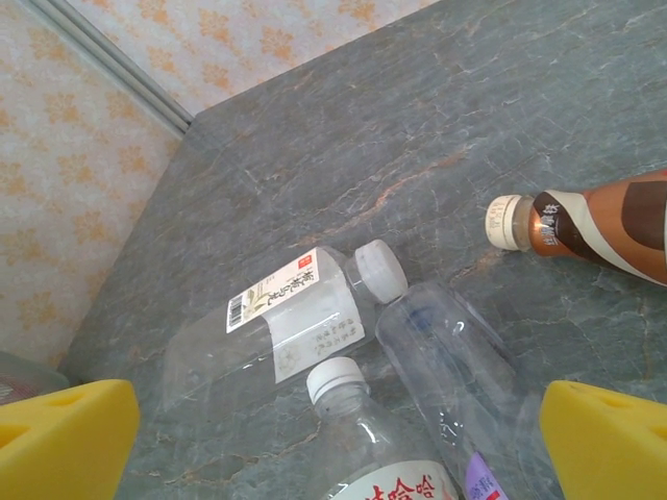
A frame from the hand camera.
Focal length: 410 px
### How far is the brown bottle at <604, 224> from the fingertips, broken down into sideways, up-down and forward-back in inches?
right by 4.8 in; up by 0.0 in; forward by 4.0 in

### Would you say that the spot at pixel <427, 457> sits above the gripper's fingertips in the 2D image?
no

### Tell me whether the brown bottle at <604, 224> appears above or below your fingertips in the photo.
above

